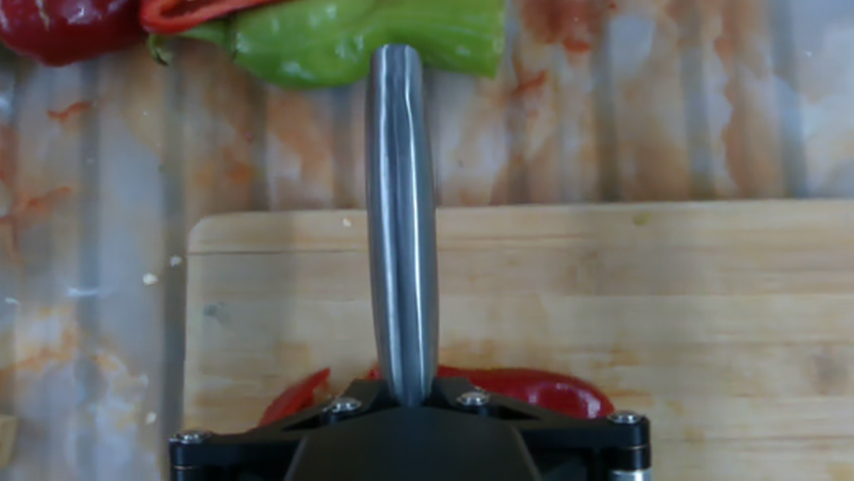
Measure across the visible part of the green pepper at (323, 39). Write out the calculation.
Real size ≈ 12.5 cm
Edge pixels: (221, 46), (504, 27)
Apparent size = sqrt((504 - 221)^2 + (46 - 27)^2) = 284 px
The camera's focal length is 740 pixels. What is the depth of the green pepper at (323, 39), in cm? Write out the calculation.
Distance from the camera = focal length * real size / apparent size = 740 * 12.5 / 284 = 32.6 cm
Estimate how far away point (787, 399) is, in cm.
30.3
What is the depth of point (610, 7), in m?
0.342
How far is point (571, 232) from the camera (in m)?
0.317
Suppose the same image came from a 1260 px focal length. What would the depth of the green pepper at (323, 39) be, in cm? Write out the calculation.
Distance from the camera = focal length * real size / apparent size = 1260 * 12.5 / 284 = 55.5 cm
